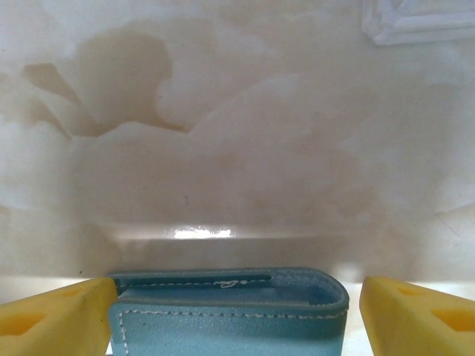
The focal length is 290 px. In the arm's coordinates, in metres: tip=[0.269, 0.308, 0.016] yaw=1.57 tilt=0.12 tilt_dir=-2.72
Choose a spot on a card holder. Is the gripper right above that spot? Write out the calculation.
Card holder: pixel (277, 311)
Going straight down, the gripper lands at: (239, 291)
Offset right in the image ≈ 0.011 m
Offset up in the image ≈ 0.004 m
Image right, in the arm's axes = (cos(yaw), sin(yaw)) = (cos(1.57), sin(1.57)) = (0.001, 1.000)
Image up, in the arm's axes = (-sin(yaw), cos(yaw)) = (-1.000, 0.001)
Move = offset right * image right + offset up * image up = 0.011 * (0.001, 1.000) + 0.004 * (-1.000, 0.001) = (-0.004, 0.011) m
Goal = tip + move = (0.269, 0.308) + (-0.004, 0.011) = (0.265, 0.319) m
Length of the move = sqrt((-0.004)^2 + 0.011^2) = 0.012 m
Lined up (within 0.02 m)? 0.012 < 0.02, so yes
